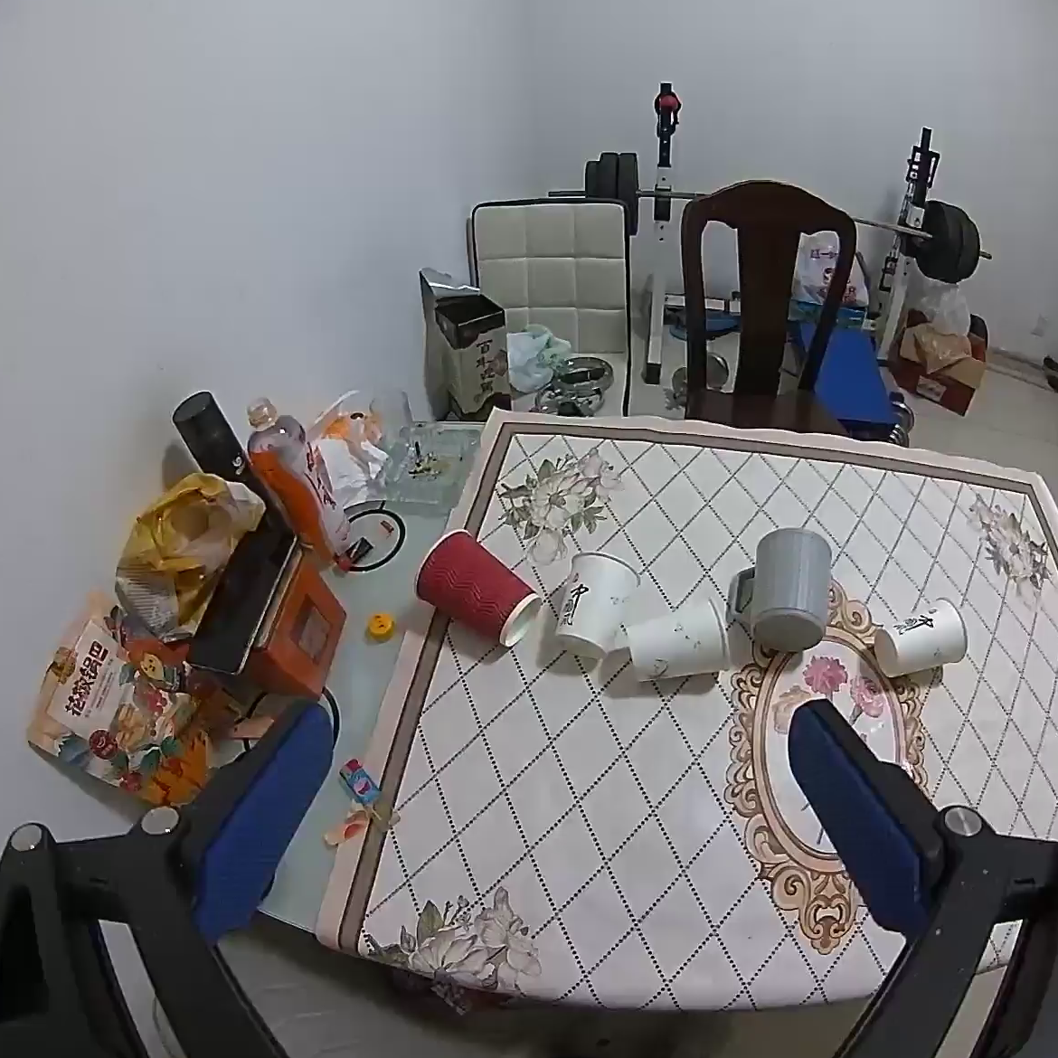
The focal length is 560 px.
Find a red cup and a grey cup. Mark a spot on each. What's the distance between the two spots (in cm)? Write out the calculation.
Red cup: pixel (464, 581), depth ≈ 52.5 cm
Grey cup: pixel (780, 598), depth ≈ 48.4 cm
Offset across the image ≈ 29.7 cm
Depth offset = 52.5 - 48.4 = 4.1 cm
Straight-line distance = sqrt(offset across the image^2 + depth offset^2) = sqrt(29.7^2 + 4.1^2) = 30.0 cm
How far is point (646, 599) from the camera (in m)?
0.58
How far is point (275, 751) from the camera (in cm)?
8.4
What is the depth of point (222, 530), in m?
0.49
